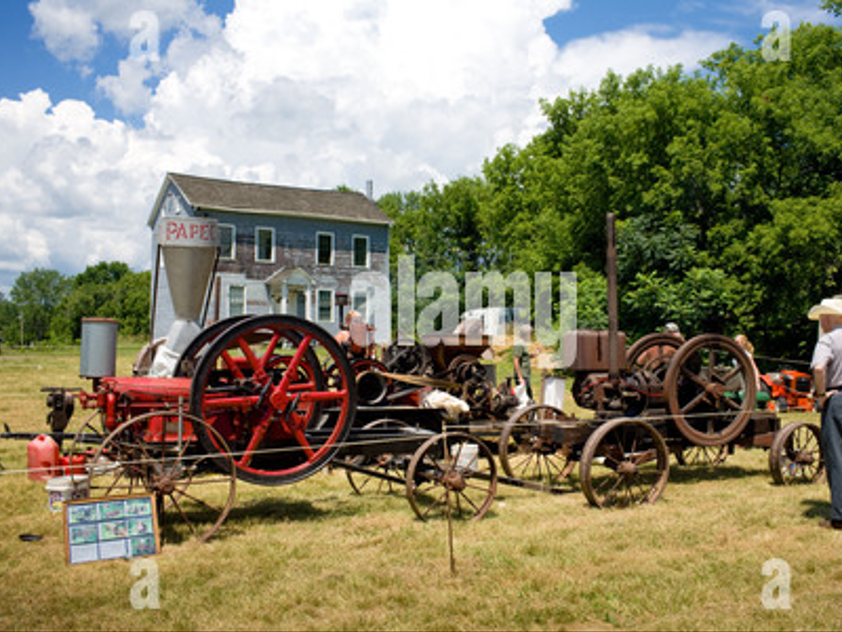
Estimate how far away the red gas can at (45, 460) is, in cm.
651.8
